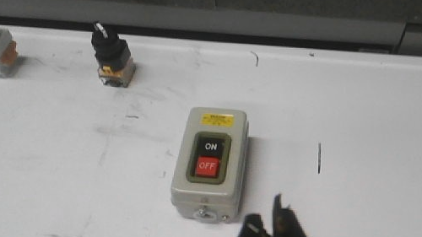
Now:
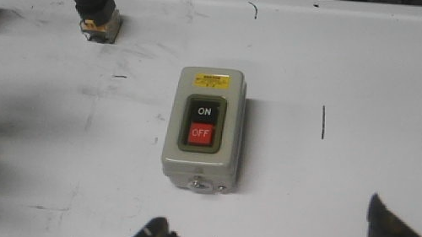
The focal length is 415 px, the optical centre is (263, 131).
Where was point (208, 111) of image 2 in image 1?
[214, 146]
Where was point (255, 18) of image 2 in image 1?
[256, 65]
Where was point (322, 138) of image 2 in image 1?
[318, 173]
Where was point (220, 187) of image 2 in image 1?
[224, 217]
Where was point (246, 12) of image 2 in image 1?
[248, 60]
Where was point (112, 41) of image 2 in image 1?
[126, 85]
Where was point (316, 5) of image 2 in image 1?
[311, 54]
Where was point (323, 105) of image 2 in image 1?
[319, 143]
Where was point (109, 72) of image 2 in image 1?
[122, 112]
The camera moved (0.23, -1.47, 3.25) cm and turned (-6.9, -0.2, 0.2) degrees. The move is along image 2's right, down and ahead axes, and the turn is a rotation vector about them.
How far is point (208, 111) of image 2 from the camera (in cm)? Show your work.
Match in image 1: (214, 146)
Lens distortion: small
With the camera's turn undone = (214, 146) rotated by (6.9, 0.2, -0.2) degrees = (215, 96)
Disparity in y = 96 − 111 = -15 px
Pixels from centre = 96 − 131 = -35 px
Depth = (focal length × move down − pixels from centre × move ahead) ÷ disparity = (415 × (-1.47) − (-35) × 3.25) ÷ (-15) = (-610.05 − (-113.75)) ÷ (-15) = -496.3 ÷ (-15) = 33.1 cm
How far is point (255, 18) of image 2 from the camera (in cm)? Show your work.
Match in image 1: (256, 65)
Lens distortion: small
With the camera's turn undone = (256, 65) rotated by (6.9, 0.2, -0.2) degrees = (257, 13)
Disparity in y = 13 − 18 = -5 px, too small to triangulate
Depth ≈ 46.2 cm
